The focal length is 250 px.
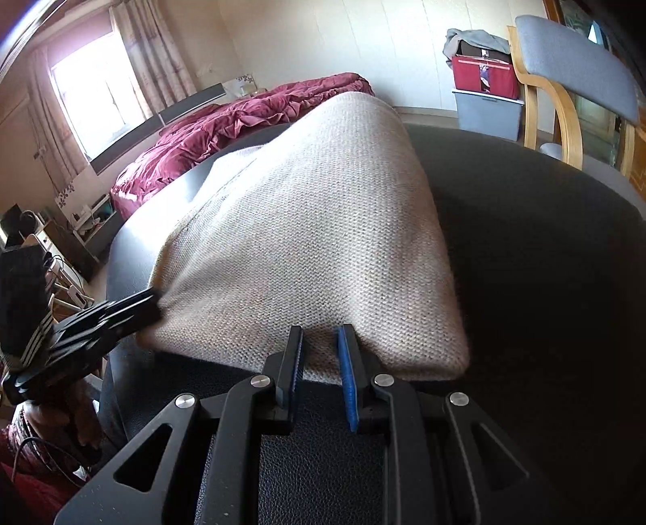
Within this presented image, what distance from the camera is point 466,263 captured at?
0.149 metres

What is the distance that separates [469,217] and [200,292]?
213mm

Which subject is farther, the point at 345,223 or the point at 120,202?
the point at 120,202

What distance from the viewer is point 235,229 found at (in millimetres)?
151

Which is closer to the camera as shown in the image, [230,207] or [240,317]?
[240,317]

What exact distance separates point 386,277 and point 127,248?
0.426 meters

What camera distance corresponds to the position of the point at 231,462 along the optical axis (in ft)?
0.134

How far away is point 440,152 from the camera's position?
0.257 m

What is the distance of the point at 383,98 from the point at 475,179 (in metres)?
2.555

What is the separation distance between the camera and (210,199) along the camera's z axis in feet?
0.622

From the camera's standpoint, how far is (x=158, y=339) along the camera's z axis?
139mm

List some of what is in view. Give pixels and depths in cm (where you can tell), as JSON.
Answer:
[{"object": "grey-cushioned wooden chair", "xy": [565, 53]}, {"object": "grey bin", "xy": [488, 115], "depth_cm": 125.9}, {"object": "red quilt", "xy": [242, 117], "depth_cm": 88.5}, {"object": "cream knitted garment", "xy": [315, 234], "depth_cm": 12.5}]

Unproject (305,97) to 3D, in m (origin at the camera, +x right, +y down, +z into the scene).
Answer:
(-0.065, -0.926, 1.108)

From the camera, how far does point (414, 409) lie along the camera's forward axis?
0.189 feet

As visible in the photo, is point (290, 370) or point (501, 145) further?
point (501, 145)

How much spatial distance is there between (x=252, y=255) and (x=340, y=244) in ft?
0.170

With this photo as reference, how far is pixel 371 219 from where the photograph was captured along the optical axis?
0.379 ft

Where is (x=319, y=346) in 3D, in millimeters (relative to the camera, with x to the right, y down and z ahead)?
(1, 35, 107)
